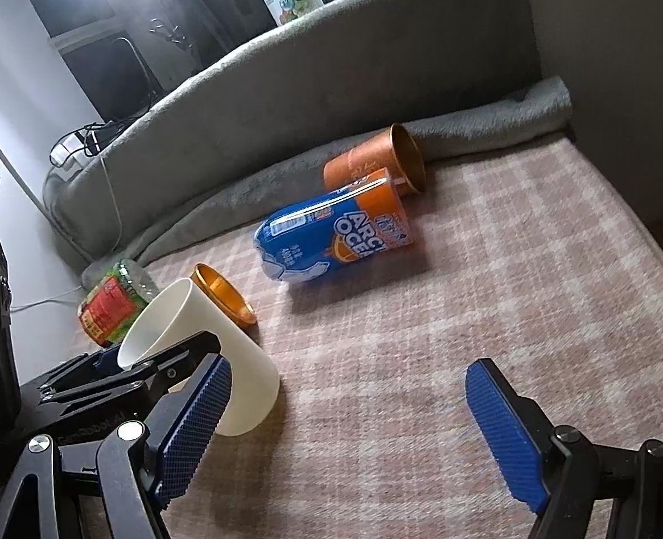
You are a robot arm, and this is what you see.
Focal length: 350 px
Question: Is the spot at x=305, y=535 less than 0.4 meters out from the lens? Return a boolean.
Answer: true

Question: Does the spot at x=598, y=350 lie farther from the camera than the spot at x=180, y=135? Return a boolean.
Answer: false

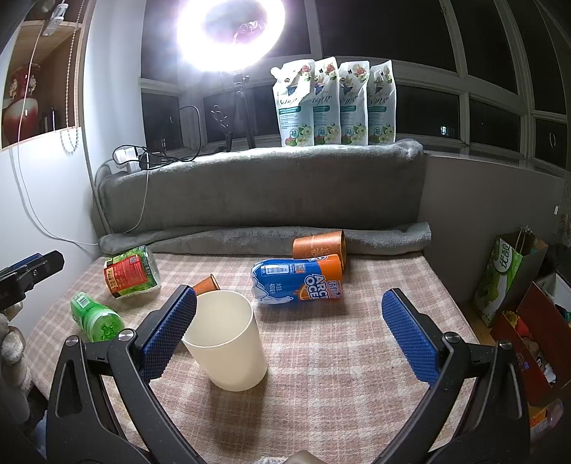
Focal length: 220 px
Question: Is the spot at x=245, y=157 less than 0.65 meters out from the lens? Return a boolean.
Answer: true

Question: Does the spot at x=216, y=156 lie farther from the camera than the spot at x=436, y=355? Return a boolean.
Answer: true

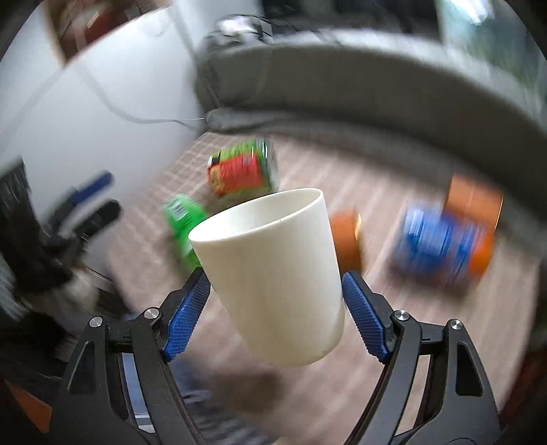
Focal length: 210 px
Question: Is the spot at x=201, y=98 less than 0.26 meters out from the lens? Return a boolean.
Answer: false

Question: Does the spot at x=214, y=372 lie farther from the camera than the spot at x=147, y=249? Return a boolean.
Answer: false

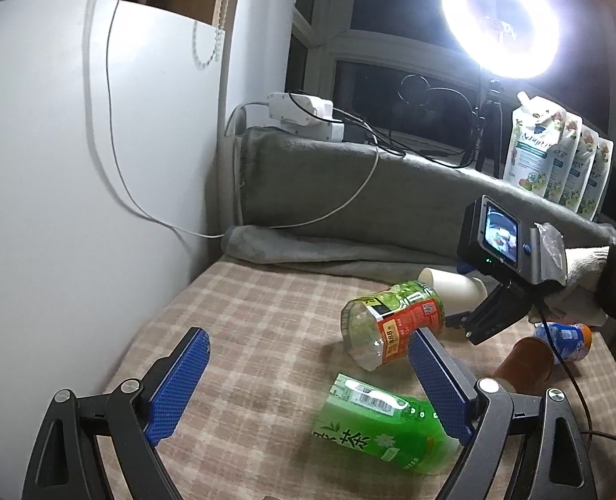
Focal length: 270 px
Question: Is the spot at x=394, y=315 less than 0.32 meters out from the lens? Return a boolean.
Answer: true

Question: Does the spot at x=91, y=164 lie farther from the camera than the spot at x=338, y=89? Return a boolean.
Answer: false

